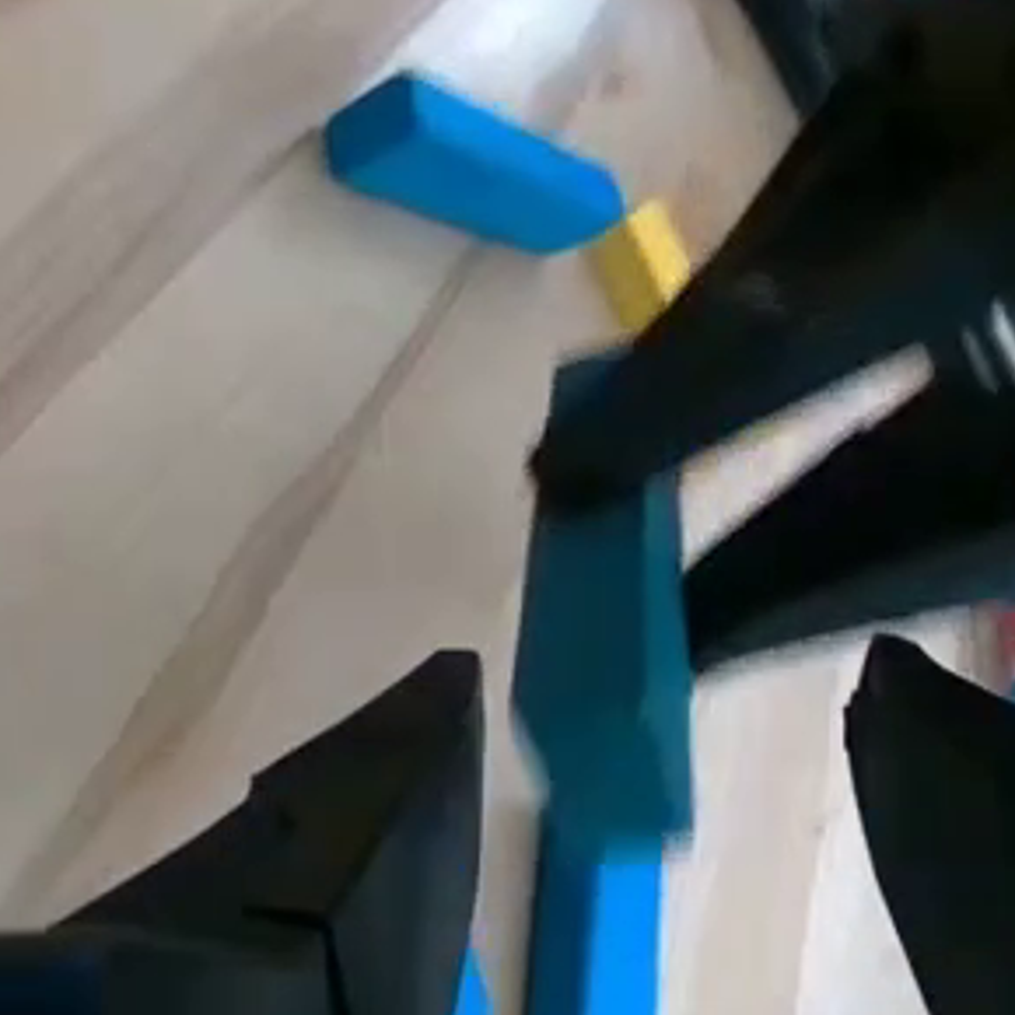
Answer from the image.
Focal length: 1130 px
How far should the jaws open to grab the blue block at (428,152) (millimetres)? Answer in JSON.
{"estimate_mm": 26}
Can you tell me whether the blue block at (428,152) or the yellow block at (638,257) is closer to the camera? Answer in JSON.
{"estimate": "blue block"}
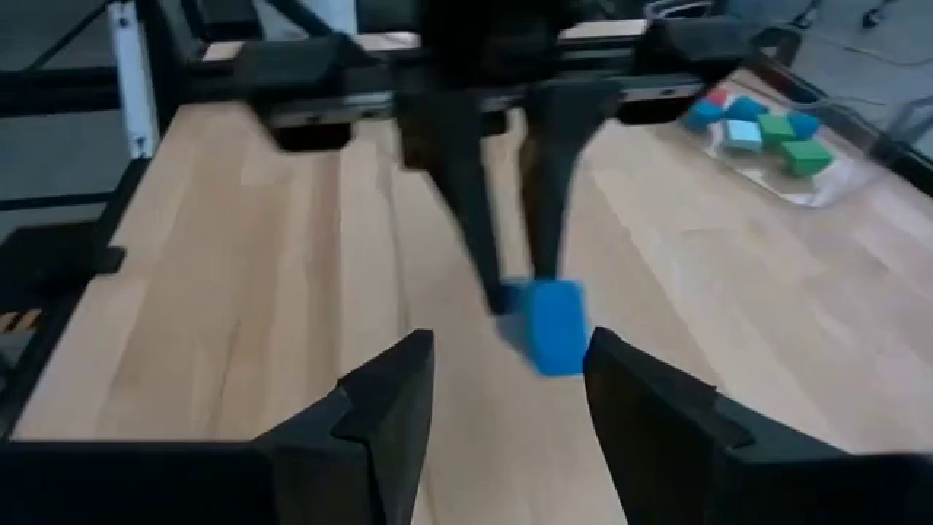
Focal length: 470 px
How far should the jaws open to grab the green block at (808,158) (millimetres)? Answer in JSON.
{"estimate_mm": 39}
